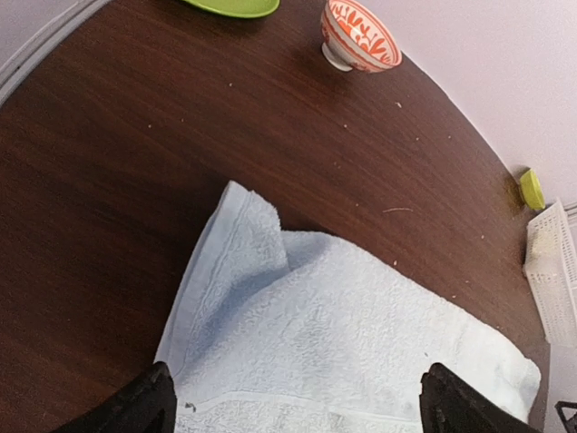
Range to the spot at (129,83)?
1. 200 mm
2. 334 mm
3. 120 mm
1.
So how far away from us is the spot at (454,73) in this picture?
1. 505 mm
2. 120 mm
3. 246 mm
1.
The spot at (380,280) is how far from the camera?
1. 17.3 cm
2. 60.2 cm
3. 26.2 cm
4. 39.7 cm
3.
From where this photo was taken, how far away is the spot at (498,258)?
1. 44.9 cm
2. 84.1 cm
1.
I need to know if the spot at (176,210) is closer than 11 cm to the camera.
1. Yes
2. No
2.
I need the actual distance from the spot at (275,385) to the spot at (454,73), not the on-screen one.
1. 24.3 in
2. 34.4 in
1.
